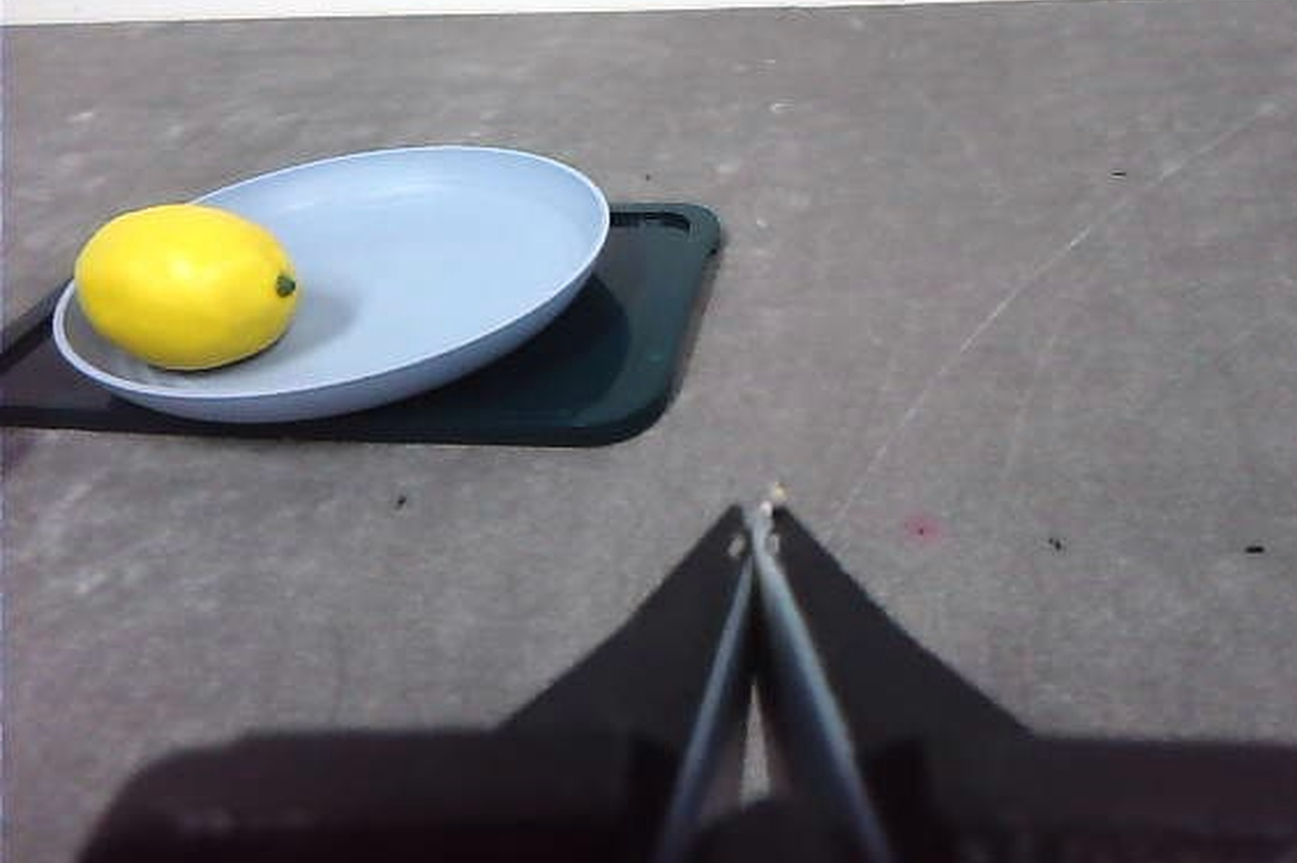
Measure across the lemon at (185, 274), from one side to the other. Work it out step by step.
Physical size ≈ 5.7 cm
Opposite edges: (185, 204), (185, 370)
Apparent size = 370 − 204 = 166 px
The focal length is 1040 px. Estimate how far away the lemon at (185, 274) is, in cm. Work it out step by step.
Depth = focal length × physical size / apparent size = 1040 × 5.7 / 166 = 35.7 cm
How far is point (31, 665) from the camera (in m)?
0.278
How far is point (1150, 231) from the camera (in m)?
0.440
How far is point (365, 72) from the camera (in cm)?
67.7
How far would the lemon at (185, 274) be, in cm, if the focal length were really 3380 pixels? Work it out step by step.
Depth = focal length × physical size / apparent size = 3380 × 5.7 / 166 = 116.1 cm
